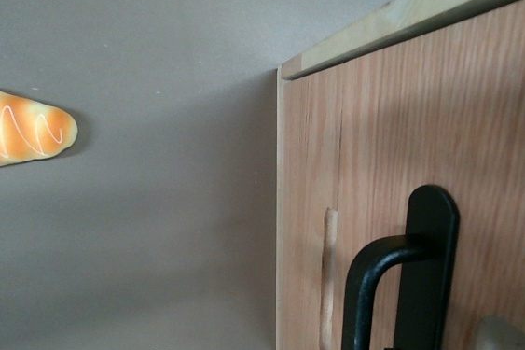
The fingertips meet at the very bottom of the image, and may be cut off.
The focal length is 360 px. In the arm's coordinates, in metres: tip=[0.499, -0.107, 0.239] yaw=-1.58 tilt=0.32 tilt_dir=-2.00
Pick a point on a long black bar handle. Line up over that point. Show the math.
Long black bar handle: pixel (352, 348)
Going straight down, the gripper lands at: (223, 211)
Error right in the image ≈ 0.028 m
Error up in the image ≈ 0.004 m
Image right, in the arm's axes = (cos(yaw), sin(yaw)) = (cos(-1.58), sin(-1.58)) = (-0.009, -1.000)
Image up, in the arm's axes = (-sin(yaw), cos(yaw)) = (1.000, -0.009)
Move = error right × image right + error up × image up = 0.028 × (-0.009, -1.000) + 0.004 × (1.000, -0.009) = (0.004, -0.028) m
Target = tip + move = (0.499, -0.107) + (0.004, -0.028) = (0.503, -0.135) m
Length of the move = √(0.004² + (-0.028)²) = 0.028 m
Lined up to begin with (within 0.02 m)? 0.028 ≥ 0.02, so no
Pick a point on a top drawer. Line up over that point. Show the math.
Top drawer: pixel (504, 180)
Going straight down, the gripper lands at: (223, 211)
Error right in the image ≈ 0.060 m
Error up in the image ≈ 0.078 m
Image right, in the arm's axes = (cos(yaw), sin(yaw)) = (cos(-1.58), sin(-1.58)) = (-0.009, -1.000)
Image up, in the arm's axes = (-sin(yaw), cos(yaw)) = (1.000, -0.009)
Move = error right × image right + error up × image up = 0.060 × (-0.009, -1.000) + 0.078 × (1.000, -0.009) = (0.077, -0.061) m
Target = tip + move = (0.499, -0.107) + (0.077, -0.061) = (0.576, -0.168) m
Length of the move = √(0.077² + (-0.061)²) = 0.098 m
Lined up to begin with (within 0.02 m)? 0.098 ≥ 0.02, so no
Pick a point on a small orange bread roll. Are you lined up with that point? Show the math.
Small orange bread roll: pixel (33, 130)
Going straight down, the gripper lands at: (223, 211)
Error right in the image ≈ -0.145 m
Error up in the image ≈ 0.088 m
Image right, in the arm's axes = (cos(yaw), sin(yaw)) = (cos(-1.58), sin(-1.58)) = (-0.009, -1.000)
Image up, in the arm's axes = (-sin(yaw), cos(yaw)) = (1.000, -0.009)
Move = error right × image right + error up × image up = -0.145 × (-0.009, -1.000) + 0.088 × (1.000, -0.009) = (0.089, 0.144) m
Target = tip + move = (0.499, -0.107) + (0.089, 0.144) = (0.588, 0.037) m
Length of the move = √(0.089² + 0.144²) = 0.169 m
Lined up (within 0.02 m)? 0.169 ≥ 0.02, so no
